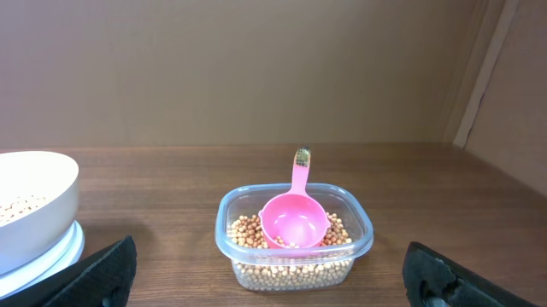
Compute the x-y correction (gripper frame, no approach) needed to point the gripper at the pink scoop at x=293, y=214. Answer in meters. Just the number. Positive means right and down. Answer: (0.026, 0.135)
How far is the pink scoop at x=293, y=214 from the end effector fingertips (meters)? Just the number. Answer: 0.244
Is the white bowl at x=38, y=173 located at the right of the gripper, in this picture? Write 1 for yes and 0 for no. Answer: 0
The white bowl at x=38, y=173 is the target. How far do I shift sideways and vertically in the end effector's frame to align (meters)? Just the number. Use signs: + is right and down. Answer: (-0.292, 0.095)
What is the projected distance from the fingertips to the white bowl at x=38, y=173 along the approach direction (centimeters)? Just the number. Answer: 22.8
